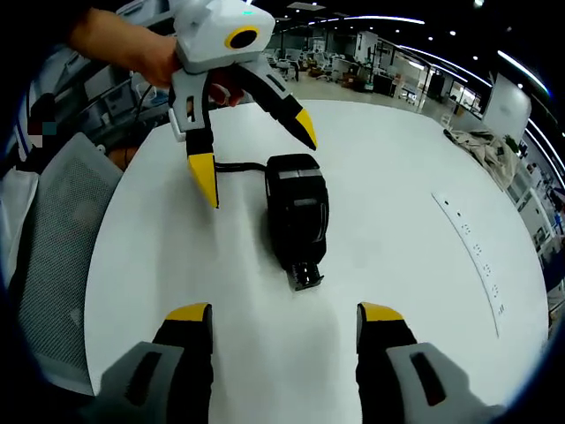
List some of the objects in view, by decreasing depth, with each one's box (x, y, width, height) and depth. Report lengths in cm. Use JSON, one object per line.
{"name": "office chair", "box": [314, 52, 19, 30], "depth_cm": 362.5}
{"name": "office chair", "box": [276, 59, 14, 22], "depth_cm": 342.3}
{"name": "cardboard box", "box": [342, 72, 14, 16], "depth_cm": 336.2}

